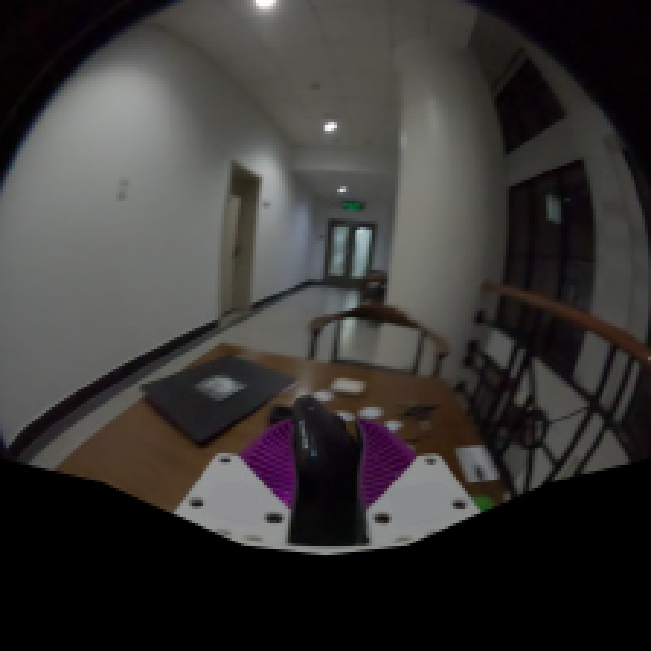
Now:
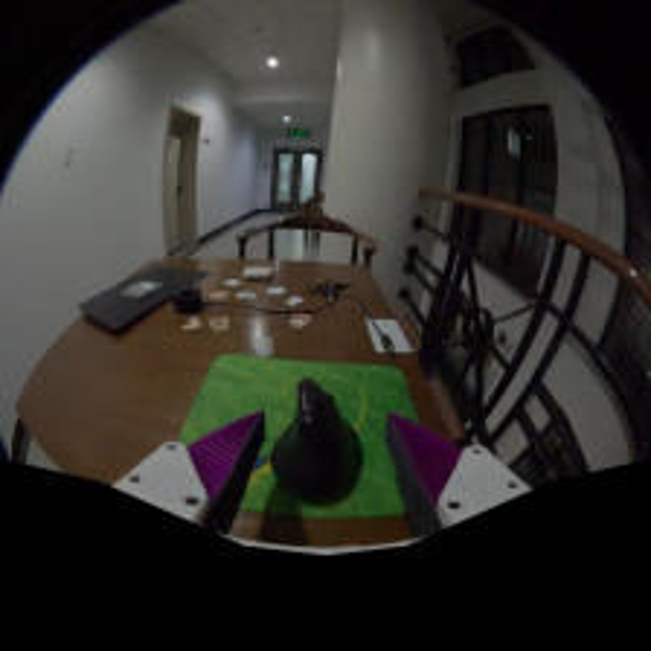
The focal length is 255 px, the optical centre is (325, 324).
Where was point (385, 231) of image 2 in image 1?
[448, 324]
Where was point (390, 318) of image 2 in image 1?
[477, 443]
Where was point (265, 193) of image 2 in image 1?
[319, 264]
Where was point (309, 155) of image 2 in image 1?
[363, 229]
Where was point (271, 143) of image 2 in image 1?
[327, 214]
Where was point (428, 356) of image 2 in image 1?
hidden
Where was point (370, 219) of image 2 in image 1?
[435, 312]
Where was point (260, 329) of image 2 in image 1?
hidden
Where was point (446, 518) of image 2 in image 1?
on the gripper
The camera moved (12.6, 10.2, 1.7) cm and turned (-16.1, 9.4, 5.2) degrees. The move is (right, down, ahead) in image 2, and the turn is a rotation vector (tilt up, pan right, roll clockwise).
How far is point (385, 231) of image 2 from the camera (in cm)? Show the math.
In image 1: (448, 324)
Lens distortion: too large to triangulate
Estimated depth ≈ 144.8 cm
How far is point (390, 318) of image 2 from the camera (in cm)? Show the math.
In image 1: (477, 443)
Lens distortion: too large to triangulate
Estimated depth ≈ 48.7 cm
